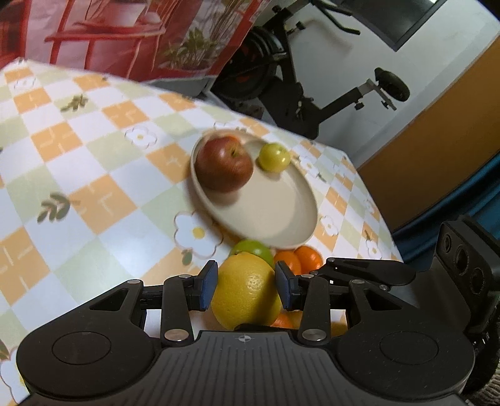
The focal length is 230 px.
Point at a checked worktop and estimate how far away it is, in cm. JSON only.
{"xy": [94, 162], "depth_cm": 21.6}
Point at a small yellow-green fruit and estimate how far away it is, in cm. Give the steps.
Location: (274, 157)
Opposite edges: (259, 152), (289, 164)
Apparent size = sqrt((289 - 259)^2 + (164 - 152)^2) = 32 px
Physical size: about 4.9 cm
Distance from the camera = focal length * physical size / apparent size = 230 * 4.9 / 32 = 35.2 cm
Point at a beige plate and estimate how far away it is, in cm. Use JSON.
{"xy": [266, 209], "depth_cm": 31.4}
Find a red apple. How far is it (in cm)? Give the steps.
Location: (223, 165)
Opposite edges: (206, 142), (238, 189)
Apparent size = sqrt((238 - 206)^2 + (189 - 142)^2) = 57 px
Physical size: about 6.3 cm
Distance from the camera = focal length * physical size / apparent size = 230 * 6.3 / 57 = 25.4 cm
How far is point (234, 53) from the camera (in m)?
1.123
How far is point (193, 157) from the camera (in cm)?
26.5
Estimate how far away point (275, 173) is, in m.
0.368
